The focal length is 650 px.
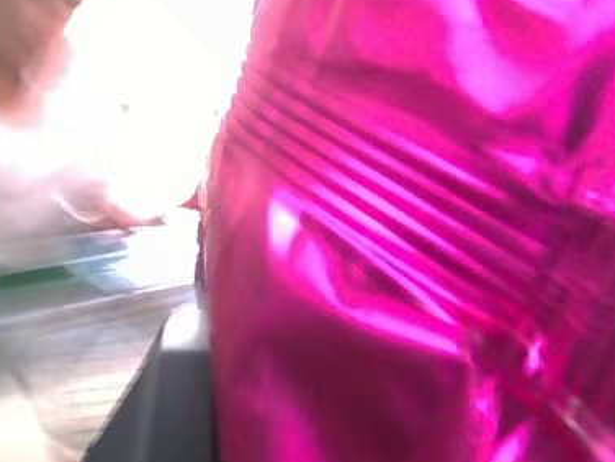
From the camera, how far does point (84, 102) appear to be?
862 mm

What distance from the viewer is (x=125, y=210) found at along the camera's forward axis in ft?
2.923

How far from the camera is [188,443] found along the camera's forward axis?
5.9 centimetres

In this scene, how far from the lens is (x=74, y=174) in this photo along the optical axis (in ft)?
2.772

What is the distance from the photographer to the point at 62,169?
32.80 inches

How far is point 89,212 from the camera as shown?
0.868m

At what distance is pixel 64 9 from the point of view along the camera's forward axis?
76.9 centimetres
